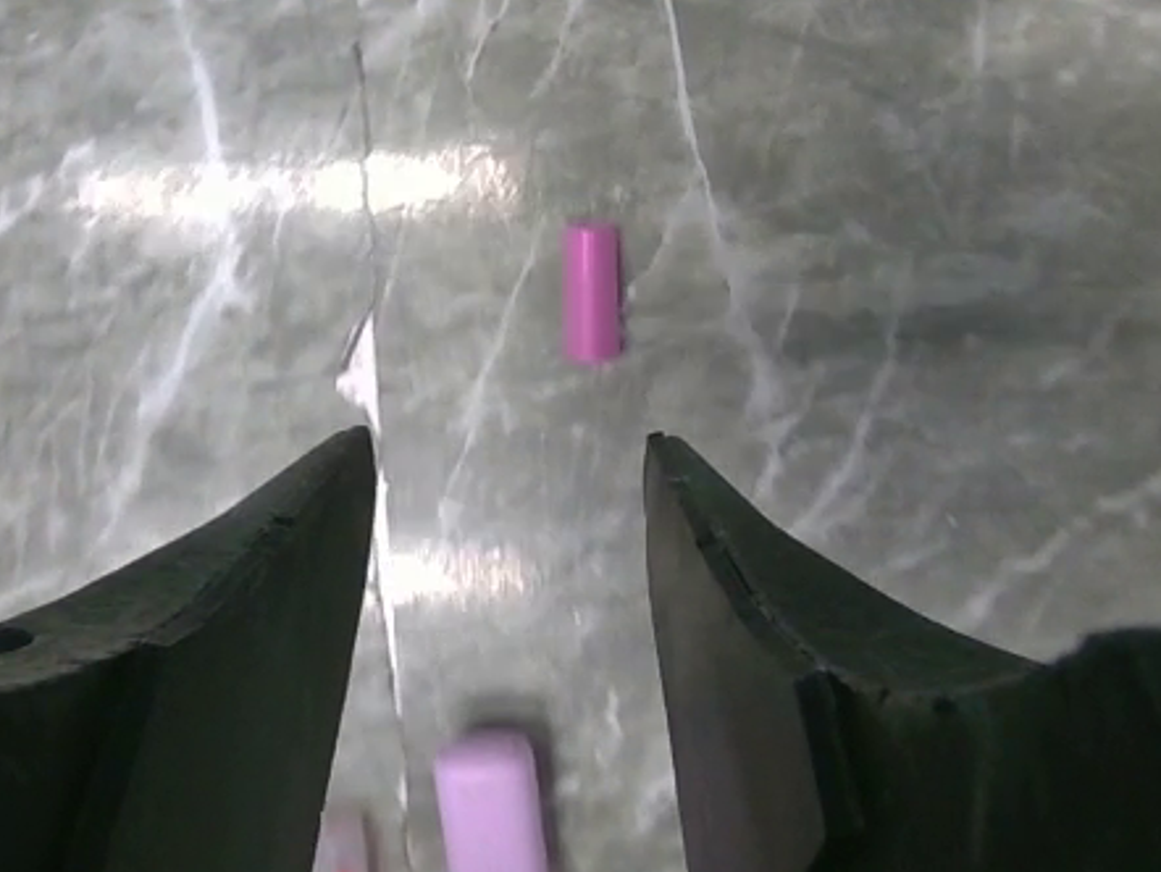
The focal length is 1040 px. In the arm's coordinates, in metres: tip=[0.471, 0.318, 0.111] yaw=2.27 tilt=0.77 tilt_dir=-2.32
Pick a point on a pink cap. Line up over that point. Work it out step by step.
Pink cap: at (592, 340)
Where the gripper would land: (566, 370)
Offset right in the image ≈ 0.006 m
Offset up in the image ≈ 0.008 m
Image right, in the arm's axes = (cos(yaw), sin(yaw)) = (cos(2.27), sin(2.27)) = (-0.644, 0.765)
Image up, in the arm's axes = (-sin(yaw), cos(yaw)) = (-0.765, -0.644)
Move = offset right × image right + offset up × image up = 0.006 × (-0.644, 0.765) + 0.008 × (-0.765, -0.644) = (-0.010, -0.001) m
Target = tip + move = (0.471, 0.318) + (-0.010, -0.001) = (0.461, 0.317) m
Distance to move = √((-0.010)² + (-0.001)²) = 0.010 m
Lined up before moving (within 0.02 m)? 0.010 < 0.02, so yes
